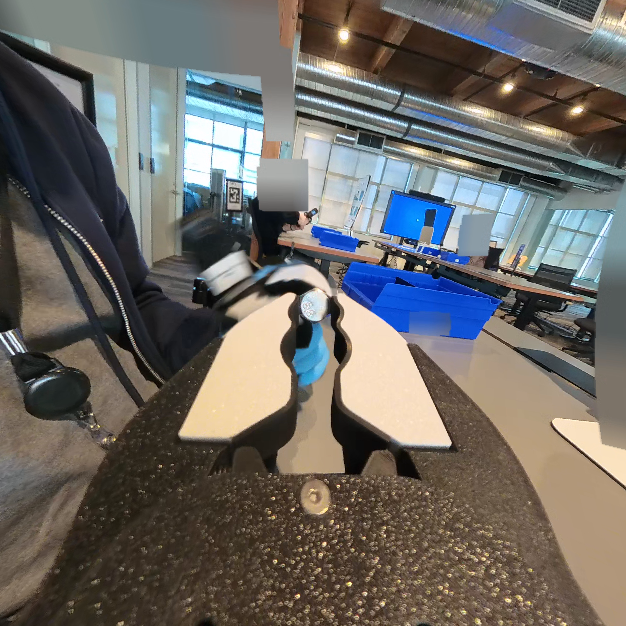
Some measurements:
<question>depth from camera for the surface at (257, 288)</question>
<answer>0.23 m</answer>
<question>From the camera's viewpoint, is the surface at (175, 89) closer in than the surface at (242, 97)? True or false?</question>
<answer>true</answer>
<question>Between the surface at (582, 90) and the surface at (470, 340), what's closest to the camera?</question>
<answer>the surface at (470, 340)</answer>
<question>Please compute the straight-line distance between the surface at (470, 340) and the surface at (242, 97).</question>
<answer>5.47 m</answer>
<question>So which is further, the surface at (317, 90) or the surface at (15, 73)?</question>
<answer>the surface at (317, 90)</answer>
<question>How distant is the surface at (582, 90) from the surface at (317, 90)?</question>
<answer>3.48 m</answer>
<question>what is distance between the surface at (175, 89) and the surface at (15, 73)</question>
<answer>4.34 m</answer>
